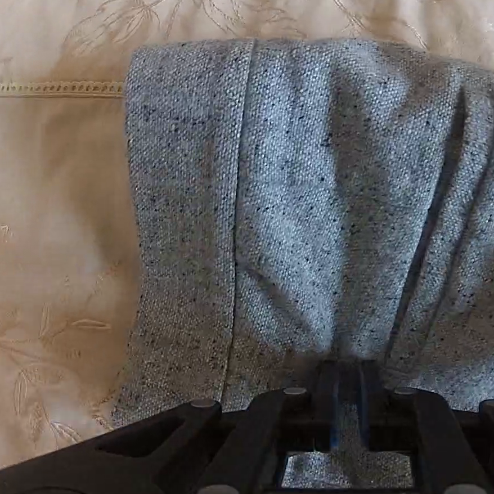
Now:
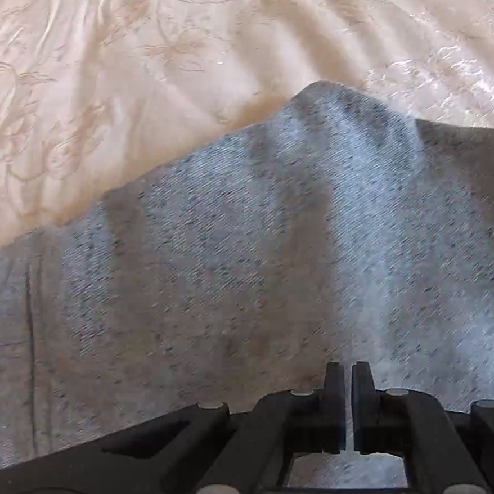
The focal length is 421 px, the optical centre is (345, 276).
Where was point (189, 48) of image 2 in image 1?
out of view
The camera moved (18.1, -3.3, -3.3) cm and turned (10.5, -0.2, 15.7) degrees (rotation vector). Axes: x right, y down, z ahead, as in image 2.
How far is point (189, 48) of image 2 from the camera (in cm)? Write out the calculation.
In image 1: out of view, so can't triangulate
Estimated depth ≈ 27.7 cm
